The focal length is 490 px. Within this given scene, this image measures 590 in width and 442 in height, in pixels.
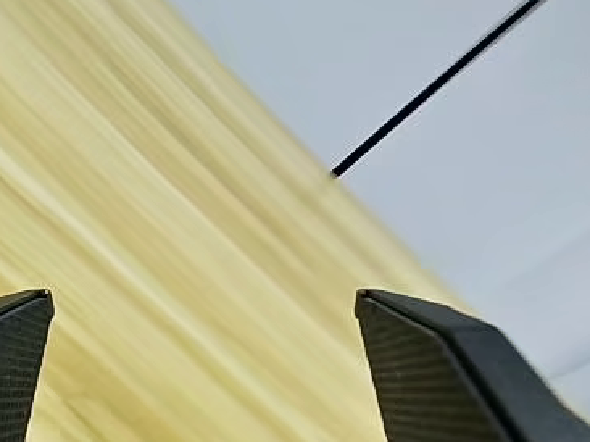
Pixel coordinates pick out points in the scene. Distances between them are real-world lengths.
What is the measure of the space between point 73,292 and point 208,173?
0.230 meters

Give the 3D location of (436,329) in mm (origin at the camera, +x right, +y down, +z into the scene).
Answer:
(21, 16, 76)

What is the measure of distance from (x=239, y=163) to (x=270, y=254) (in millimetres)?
131

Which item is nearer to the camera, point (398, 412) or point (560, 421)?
point (560, 421)

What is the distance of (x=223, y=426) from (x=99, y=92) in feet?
0.969

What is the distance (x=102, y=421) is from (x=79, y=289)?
0.252ft

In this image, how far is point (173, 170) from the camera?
0.416 metres

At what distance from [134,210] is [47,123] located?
0.281 ft

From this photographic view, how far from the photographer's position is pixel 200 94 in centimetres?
57.5

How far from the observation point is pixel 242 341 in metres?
0.334

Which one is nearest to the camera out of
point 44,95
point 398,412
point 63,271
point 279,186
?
point 398,412

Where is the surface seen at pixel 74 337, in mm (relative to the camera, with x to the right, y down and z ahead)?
(-111, 59, 231)

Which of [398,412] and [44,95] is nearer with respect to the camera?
[398,412]

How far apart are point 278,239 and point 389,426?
0.388m

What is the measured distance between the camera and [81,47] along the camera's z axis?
43.8 cm

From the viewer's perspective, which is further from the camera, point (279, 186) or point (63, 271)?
point (279, 186)

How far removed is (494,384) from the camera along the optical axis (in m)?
0.066

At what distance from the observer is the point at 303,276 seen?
46.7 cm

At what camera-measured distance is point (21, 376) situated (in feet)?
0.270

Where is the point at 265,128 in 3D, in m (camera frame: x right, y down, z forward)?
(-0.041, -0.122, 0.669)

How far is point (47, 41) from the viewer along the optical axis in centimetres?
40.2

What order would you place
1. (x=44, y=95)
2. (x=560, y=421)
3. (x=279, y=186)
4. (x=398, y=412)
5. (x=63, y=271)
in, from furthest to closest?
(x=279, y=186) → (x=44, y=95) → (x=63, y=271) → (x=398, y=412) → (x=560, y=421)

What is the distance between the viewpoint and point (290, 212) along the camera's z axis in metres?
0.548
